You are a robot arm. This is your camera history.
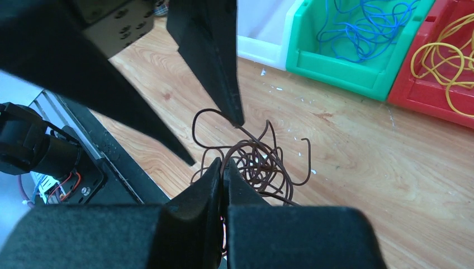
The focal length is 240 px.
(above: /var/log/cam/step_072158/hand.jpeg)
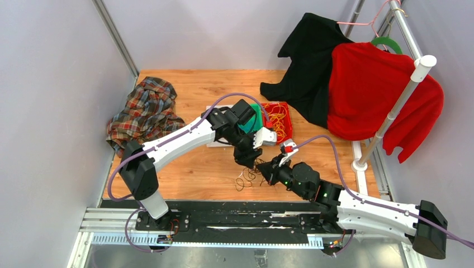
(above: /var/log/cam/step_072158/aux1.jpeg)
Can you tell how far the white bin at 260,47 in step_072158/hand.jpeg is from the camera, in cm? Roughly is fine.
Roughly 32 centimeters.
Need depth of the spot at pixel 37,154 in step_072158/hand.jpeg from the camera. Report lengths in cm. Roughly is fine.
It's about 35 centimeters away.
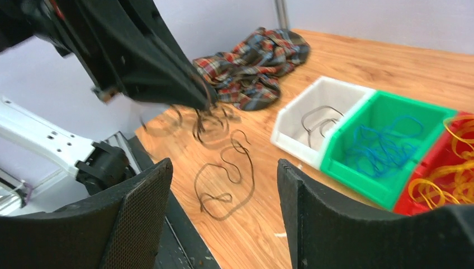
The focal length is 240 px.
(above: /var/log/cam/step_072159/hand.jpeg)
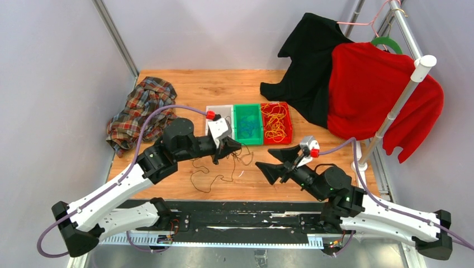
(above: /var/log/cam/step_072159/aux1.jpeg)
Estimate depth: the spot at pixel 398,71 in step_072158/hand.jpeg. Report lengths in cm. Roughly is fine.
Around 23 centimeters.
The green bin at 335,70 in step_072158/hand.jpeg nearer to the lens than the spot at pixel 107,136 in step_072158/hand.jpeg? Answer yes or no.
Yes.
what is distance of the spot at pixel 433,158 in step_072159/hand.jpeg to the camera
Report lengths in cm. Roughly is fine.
Depth: 32 centimeters.
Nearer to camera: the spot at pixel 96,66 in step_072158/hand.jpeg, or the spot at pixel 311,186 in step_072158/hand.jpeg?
Looks like the spot at pixel 96,66 in step_072158/hand.jpeg.
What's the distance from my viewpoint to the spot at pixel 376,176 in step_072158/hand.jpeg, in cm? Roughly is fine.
I'd say 24 centimeters.
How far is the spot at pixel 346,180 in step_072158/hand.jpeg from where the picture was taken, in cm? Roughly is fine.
Estimated at 25 centimeters.
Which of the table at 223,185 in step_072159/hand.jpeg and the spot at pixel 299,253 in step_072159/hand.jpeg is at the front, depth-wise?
Going with the spot at pixel 299,253 in step_072159/hand.jpeg.
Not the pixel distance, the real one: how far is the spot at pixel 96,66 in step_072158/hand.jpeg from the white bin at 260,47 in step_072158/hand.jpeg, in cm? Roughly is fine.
Estimated: 28 centimeters.
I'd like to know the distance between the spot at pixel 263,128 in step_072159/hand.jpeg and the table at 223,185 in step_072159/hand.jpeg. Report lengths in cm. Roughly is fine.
I get 17 centimeters.
